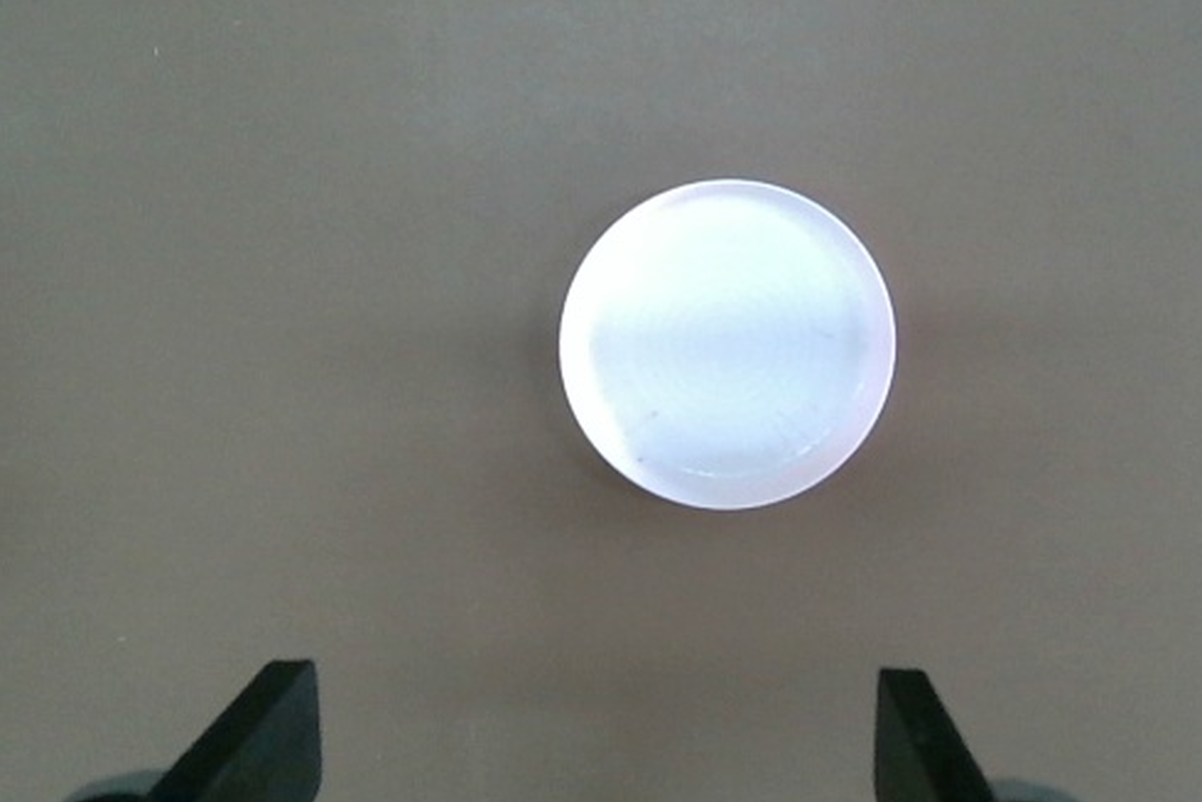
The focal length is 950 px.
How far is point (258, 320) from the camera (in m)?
0.540
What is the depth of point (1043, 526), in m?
0.560
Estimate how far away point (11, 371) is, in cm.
54.6
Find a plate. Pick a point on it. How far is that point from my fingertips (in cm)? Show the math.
Where the fingertips would meet: pixel (606, 690), depth ≈ 16.4 cm
Plate: pixel (729, 327), depth ≈ 53.4 cm
Ahead = object depth − fingertip depth = 53.4 − 16.4 = 37.0 cm
Right of the fingertips ≈ 4.5 cm
Down from the fingertips ≈ -7.0 cm
Distance = √(ahead² + right² + down²) = √(37.0² + 4.5² + (-7.0)²) = 37.9 cm
